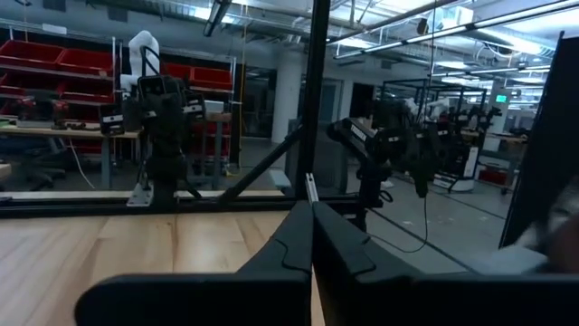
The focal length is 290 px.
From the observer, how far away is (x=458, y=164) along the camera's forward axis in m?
4.206

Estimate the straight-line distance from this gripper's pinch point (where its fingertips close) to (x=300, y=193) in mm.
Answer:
719

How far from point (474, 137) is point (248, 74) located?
3.666m

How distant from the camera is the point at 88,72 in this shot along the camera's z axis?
139.83 inches

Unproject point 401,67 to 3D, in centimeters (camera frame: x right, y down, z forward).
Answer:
(189.4, -170.2, 505.0)

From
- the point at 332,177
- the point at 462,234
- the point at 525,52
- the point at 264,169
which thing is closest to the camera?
the point at 264,169

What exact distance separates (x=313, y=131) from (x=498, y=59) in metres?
5.393

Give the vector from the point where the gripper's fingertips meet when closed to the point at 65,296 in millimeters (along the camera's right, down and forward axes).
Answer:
(-316, 157, 282)

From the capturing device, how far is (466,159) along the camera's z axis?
13.734 ft

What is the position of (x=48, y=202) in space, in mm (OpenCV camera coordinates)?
(-561, 84, 667)

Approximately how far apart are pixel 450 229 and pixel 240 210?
2.714 m

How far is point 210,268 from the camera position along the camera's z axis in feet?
1.630

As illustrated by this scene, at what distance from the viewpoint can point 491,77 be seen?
479.3 centimetres

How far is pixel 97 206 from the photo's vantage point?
66.4cm

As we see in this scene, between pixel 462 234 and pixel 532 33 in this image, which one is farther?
pixel 532 33

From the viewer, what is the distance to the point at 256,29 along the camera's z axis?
4.893m

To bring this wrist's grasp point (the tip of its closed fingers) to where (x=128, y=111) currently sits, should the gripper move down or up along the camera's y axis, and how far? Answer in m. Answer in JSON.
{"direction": "up", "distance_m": 0.108}

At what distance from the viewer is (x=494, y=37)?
13.869 feet

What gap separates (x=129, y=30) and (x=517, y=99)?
20.343 feet

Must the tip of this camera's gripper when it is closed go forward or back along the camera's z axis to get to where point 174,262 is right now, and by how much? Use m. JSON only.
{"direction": "forward", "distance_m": 0.391}

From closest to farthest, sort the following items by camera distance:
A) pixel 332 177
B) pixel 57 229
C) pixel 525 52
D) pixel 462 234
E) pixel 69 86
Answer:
1. pixel 57 229
2. pixel 332 177
3. pixel 462 234
4. pixel 69 86
5. pixel 525 52

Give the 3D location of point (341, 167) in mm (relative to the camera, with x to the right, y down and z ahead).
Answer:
(328, 8, 1939)

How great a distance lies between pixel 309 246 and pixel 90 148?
4113 millimetres

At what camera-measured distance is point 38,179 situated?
118.54 inches

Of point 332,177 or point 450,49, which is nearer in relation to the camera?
point 332,177

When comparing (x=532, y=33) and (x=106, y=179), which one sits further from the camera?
(x=532, y=33)

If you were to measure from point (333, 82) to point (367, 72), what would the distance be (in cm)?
63.3
